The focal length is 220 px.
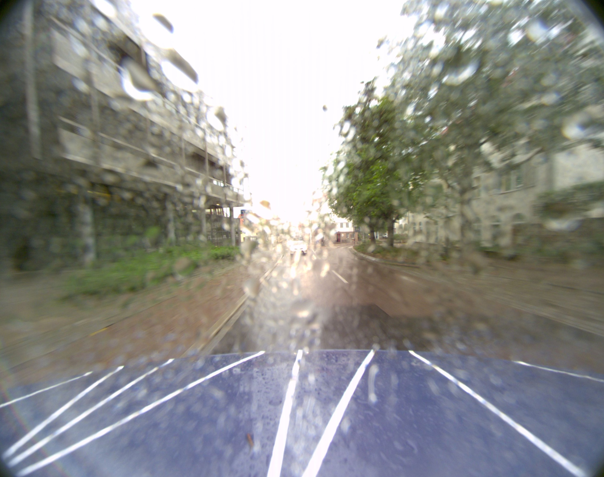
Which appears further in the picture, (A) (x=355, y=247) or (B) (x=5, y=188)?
(A) (x=355, y=247)

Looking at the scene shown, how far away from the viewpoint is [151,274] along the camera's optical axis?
19.6 ft

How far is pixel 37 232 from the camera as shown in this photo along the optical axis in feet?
31.9

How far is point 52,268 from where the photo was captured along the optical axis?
33.3 ft

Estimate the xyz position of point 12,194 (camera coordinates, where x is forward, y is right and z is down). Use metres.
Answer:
(9.47, -12.77, -1.94)

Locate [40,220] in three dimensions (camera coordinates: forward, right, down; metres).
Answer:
(9.86, -12.03, -0.81)

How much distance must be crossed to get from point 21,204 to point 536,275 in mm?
20487

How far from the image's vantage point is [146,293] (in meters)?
5.65

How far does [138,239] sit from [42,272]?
17.4ft

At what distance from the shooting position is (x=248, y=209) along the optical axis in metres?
23.8

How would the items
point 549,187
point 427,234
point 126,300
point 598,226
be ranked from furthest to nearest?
1. point 427,234
2. point 549,187
3. point 598,226
4. point 126,300

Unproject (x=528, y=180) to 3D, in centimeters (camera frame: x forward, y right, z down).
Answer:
(1245, 1296, -333)

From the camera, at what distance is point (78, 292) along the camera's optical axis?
14.7ft

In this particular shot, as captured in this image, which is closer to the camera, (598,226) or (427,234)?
(598,226)

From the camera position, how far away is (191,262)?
27.1 ft

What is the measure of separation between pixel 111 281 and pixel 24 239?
9102 mm

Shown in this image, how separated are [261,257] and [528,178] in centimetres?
1851

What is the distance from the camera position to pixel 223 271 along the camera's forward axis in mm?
10756

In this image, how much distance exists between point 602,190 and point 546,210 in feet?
6.37

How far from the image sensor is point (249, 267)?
1283 centimetres

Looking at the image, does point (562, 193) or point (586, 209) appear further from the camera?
point (562, 193)

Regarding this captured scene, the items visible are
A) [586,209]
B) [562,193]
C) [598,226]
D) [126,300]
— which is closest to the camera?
[126,300]

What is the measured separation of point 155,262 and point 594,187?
17995mm
